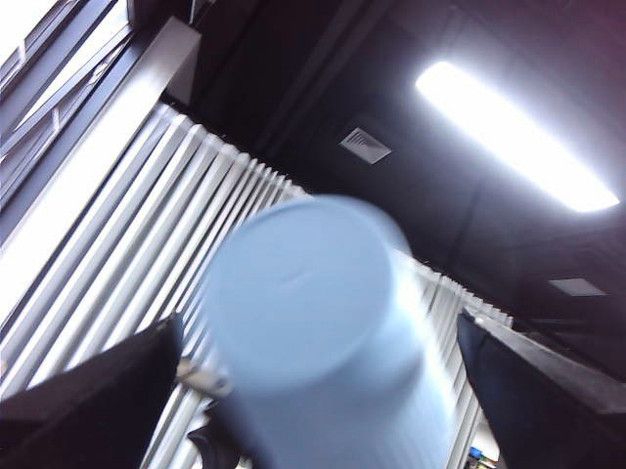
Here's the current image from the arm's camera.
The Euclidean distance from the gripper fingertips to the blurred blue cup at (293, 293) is 1.8 cm.
